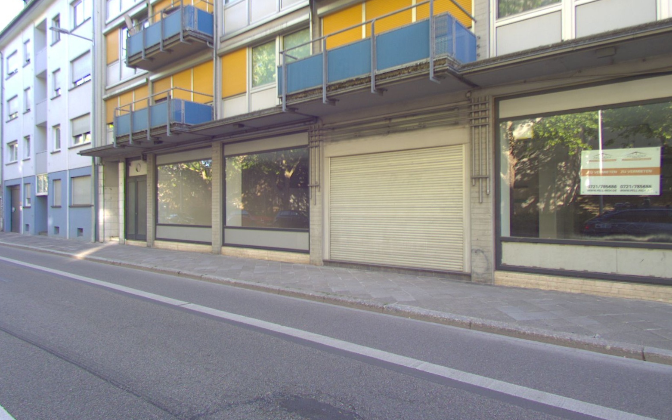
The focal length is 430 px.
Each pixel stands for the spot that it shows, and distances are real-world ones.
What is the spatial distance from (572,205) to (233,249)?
10.7 meters

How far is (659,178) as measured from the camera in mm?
6764

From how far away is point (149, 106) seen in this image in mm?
12637

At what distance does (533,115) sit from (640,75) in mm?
1504

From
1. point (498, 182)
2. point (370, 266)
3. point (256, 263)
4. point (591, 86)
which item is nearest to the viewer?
point (591, 86)

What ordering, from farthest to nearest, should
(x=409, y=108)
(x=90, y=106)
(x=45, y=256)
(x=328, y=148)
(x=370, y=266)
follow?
(x=90, y=106) > (x=45, y=256) > (x=328, y=148) > (x=370, y=266) > (x=409, y=108)

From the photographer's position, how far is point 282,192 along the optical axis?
2071 centimetres

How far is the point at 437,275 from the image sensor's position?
875 centimetres

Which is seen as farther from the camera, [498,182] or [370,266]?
[370,266]

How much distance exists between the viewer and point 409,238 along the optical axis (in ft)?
30.0

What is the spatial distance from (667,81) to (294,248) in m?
7.91

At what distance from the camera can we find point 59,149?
20566 millimetres

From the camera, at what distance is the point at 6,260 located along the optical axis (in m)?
13.3

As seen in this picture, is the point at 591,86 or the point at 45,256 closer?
the point at 591,86

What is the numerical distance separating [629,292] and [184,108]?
11.0 metres

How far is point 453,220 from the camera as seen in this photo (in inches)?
338

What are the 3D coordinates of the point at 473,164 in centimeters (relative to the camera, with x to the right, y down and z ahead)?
(253, -82, 821)

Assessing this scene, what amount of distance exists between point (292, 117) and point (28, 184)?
21.8m

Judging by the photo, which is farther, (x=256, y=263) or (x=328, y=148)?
(x=256, y=263)

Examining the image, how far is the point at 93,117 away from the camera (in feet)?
57.9

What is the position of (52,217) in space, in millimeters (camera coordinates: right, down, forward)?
(-14841, 370, 21407)

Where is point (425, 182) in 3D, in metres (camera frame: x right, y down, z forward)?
(1.82, -0.55, 8.92)

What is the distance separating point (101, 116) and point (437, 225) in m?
15.7
